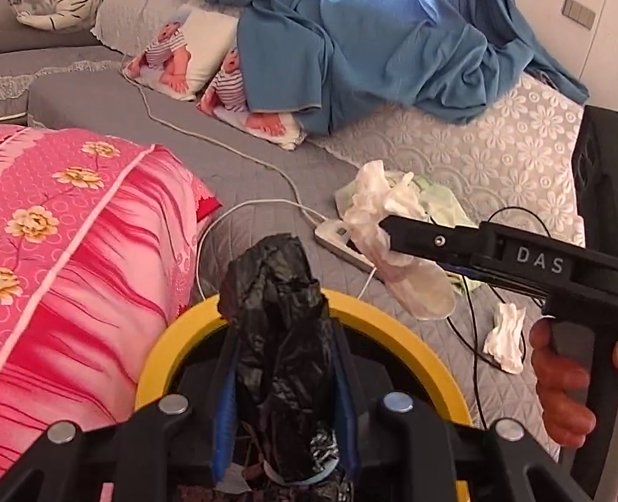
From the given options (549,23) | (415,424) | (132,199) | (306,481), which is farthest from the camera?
(549,23)

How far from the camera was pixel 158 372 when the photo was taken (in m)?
0.23

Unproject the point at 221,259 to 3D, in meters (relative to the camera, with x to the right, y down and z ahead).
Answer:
(-0.145, 0.015, 0.609)

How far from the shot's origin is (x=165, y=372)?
240mm

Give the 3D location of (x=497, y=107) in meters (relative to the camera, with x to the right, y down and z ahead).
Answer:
(0.521, -0.383, 0.867)

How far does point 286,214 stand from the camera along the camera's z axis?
66.8 centimetres

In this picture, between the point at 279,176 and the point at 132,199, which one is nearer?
the point at 132,199

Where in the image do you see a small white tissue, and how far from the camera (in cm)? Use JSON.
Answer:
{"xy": [504, 336], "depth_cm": 54.3}

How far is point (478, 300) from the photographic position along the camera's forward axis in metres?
0.63

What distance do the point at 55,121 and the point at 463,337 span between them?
3.800ft

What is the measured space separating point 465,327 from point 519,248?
471 mm

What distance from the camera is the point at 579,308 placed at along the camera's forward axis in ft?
0.47

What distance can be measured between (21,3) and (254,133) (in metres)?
1.68

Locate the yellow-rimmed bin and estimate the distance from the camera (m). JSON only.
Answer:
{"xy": [429, 351], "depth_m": 0.339}

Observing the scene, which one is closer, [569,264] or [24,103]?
[569,264]

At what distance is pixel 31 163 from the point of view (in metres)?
0.31

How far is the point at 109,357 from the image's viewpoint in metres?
0.22

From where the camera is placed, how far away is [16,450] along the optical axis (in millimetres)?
125

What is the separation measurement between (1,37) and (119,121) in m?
1.41

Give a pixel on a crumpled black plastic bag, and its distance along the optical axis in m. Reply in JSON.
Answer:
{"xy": [283, 345], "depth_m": 0.090}
